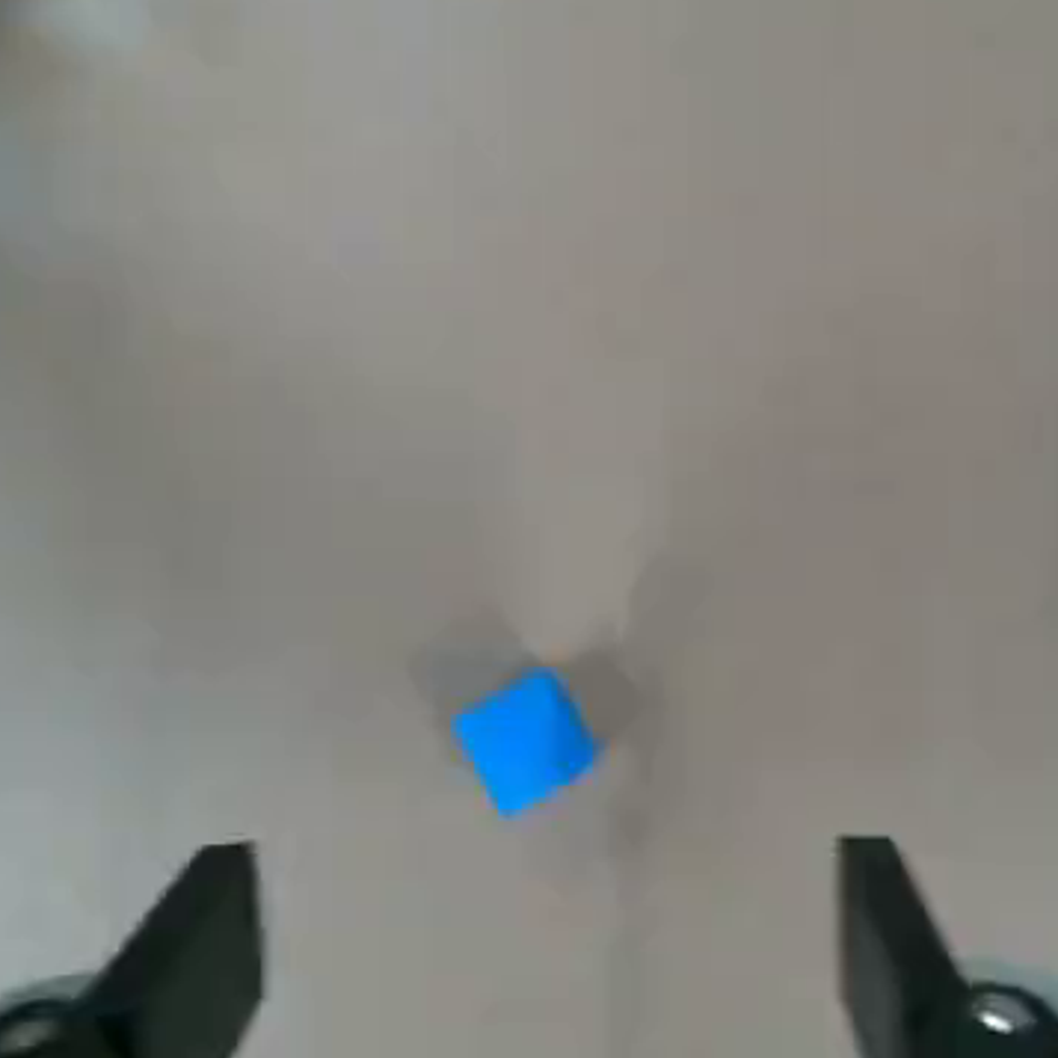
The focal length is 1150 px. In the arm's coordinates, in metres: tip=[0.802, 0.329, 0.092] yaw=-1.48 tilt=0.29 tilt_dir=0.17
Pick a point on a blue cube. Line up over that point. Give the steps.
Blue cube: at (526, 736)
Spot straight below the gripper: (588, 795)
Error right in the picture: about -0.011 m
Error up in the picture: about 0.012 m
Picture right, in the arm's axes = (cos(yaw), sin(yaw)) = (cos(-1.48), sin(-1.48)) = (0.091, -0.996)
Picture up, in the arm's axes = (-sin(yaw), cos(yaw)) = (0.996, 0.091)
Move = error right * picture right + error up * picture up = -0.011 * (0.091, -0.996) + 0.012 * (0.996, 0.091) = (0.011, 0.012) m
Target = tip + move = (0.802, 0.329) + (0.011, 0.012) = (0.813, 0.341) m
Length of the move = sqrt(0.011^2 + 0.012^2) = 0.016 m
Already lined up (within 0.02 m)? 0.016 < 0.02, so yes
